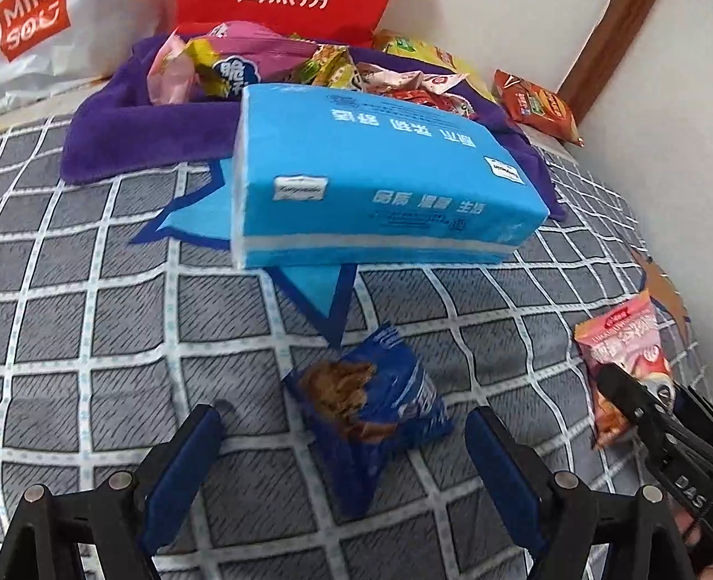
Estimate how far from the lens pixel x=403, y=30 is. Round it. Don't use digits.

forty centimetres

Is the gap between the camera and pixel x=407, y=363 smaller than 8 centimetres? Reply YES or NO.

NO

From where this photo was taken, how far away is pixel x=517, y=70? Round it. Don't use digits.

fifty centimetres

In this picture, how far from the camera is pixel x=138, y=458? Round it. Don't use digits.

nine centimetres

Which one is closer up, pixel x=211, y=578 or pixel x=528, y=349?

pixel x=211, y=578

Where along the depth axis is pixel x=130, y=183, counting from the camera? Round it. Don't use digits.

sixteen centimetres

